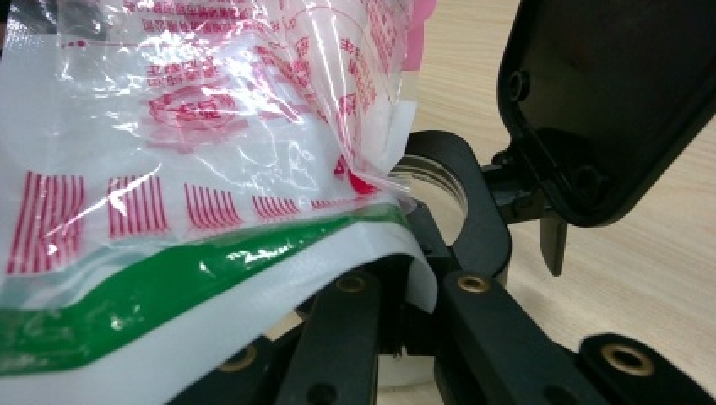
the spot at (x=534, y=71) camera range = 4.7 inches.
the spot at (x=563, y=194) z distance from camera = 4.1 inches.
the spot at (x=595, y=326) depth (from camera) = 6.4 inches.
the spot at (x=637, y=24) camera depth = 3.0 inches.
